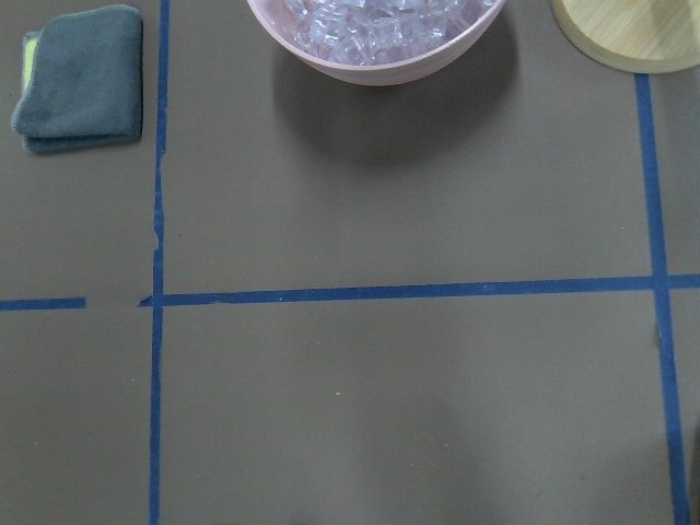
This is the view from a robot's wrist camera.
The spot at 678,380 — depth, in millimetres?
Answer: around 359 mm
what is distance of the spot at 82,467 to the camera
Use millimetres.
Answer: around 443 mm
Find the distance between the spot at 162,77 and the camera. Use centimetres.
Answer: around 47 cm
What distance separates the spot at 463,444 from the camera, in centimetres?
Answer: around 38 cm
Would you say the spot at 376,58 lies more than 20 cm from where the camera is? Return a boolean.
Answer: true
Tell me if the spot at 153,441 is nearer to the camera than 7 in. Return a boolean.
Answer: false
